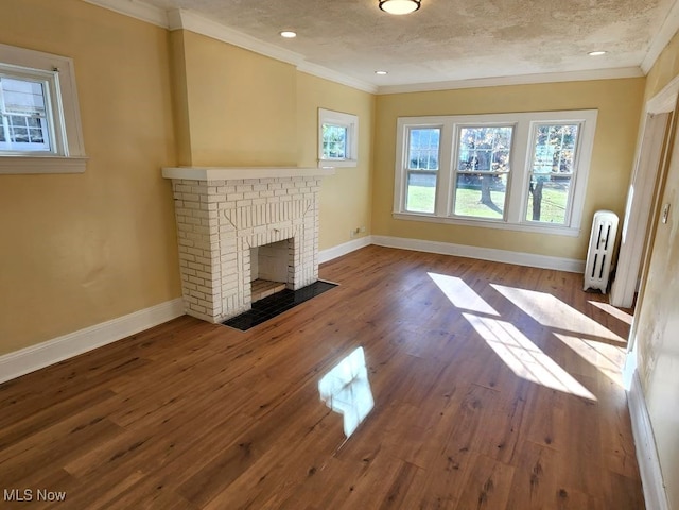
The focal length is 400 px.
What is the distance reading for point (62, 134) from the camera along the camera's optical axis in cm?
272

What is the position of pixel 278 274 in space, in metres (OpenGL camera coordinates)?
(-0.71, -0.23, -4.61)

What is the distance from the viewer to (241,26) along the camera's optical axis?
3.44 meters

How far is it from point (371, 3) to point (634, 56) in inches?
124

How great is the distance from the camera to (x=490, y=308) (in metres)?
4.05

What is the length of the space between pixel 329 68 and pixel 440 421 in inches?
173

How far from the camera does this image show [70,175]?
278cm

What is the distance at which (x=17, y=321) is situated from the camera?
2645mm

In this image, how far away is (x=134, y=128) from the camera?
3.14 metres

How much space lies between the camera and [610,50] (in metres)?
3.89

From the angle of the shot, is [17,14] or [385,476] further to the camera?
[17,14]

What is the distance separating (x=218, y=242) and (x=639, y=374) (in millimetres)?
3187

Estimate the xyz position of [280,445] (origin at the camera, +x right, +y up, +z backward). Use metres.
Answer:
(-0.31, -1.01, -2.10)

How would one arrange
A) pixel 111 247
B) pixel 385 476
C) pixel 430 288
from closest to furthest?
pixel 385 476, pixel 111 247, pixel 430 288

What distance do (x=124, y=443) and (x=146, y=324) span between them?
1.51 metres

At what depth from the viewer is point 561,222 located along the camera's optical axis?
538 cm

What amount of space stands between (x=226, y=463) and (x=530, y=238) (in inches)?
198

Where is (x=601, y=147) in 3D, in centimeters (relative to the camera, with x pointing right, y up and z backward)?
(326, 134, -494)

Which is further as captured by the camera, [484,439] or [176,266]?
[176,266]

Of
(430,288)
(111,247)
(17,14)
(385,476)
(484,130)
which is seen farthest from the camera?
(484,130)

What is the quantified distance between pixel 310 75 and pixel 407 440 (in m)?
4.33

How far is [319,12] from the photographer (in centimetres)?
304
